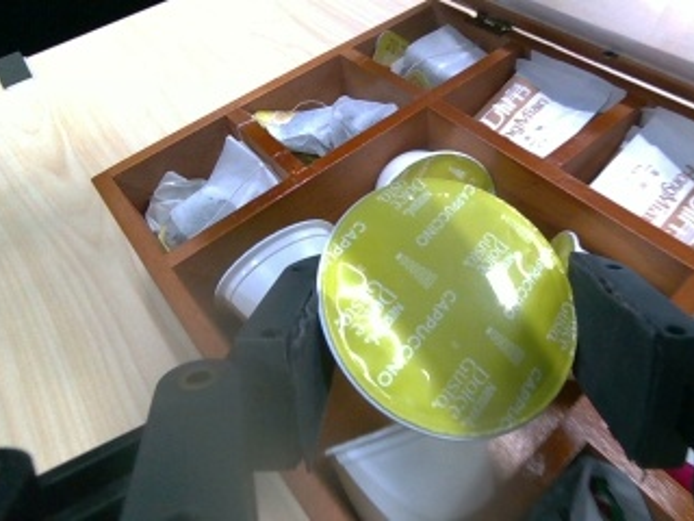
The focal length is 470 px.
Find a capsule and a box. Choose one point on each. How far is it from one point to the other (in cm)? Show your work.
Capsule: at (445, 302), depth ≈ 8.3 cm
Box: at (148, 205), depth ≈ 20.5 cm
Gap across the image ≈ 12.5 cm
Depth gap = 20.5 - 8.3 = 12.2 cm
Distance = √(gap across the image² + depth gap²) = √(12.5² + 12.2²) = 17.5 cm
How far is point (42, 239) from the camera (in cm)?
24.6
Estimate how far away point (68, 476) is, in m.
0.06
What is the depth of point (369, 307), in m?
0.08
